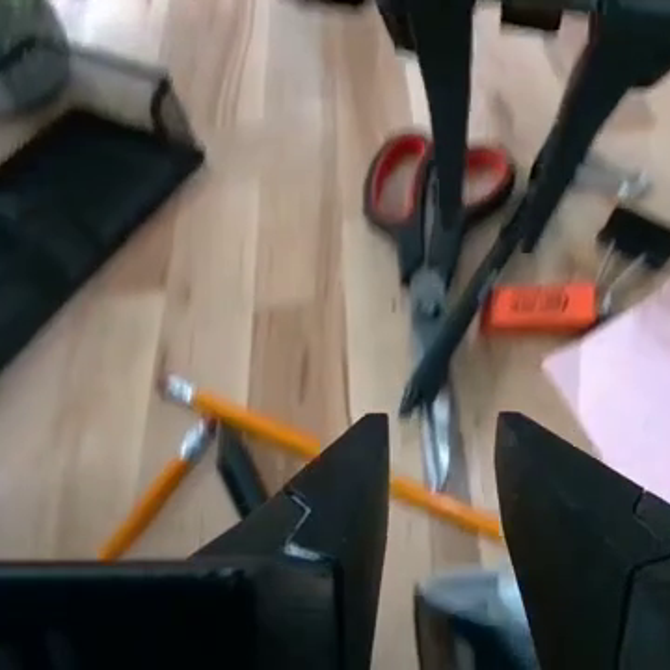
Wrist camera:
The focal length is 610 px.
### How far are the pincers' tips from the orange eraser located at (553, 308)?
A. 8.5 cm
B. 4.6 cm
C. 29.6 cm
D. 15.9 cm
D

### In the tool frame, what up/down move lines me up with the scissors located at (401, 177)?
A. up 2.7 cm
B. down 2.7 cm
A

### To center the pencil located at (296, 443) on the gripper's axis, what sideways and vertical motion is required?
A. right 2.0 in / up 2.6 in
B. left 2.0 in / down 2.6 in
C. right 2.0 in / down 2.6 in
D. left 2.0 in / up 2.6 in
B

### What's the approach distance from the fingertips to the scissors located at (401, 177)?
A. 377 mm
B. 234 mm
B

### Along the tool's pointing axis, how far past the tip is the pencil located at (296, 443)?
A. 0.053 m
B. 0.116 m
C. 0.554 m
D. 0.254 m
B

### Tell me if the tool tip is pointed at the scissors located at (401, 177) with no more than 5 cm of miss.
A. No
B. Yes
B

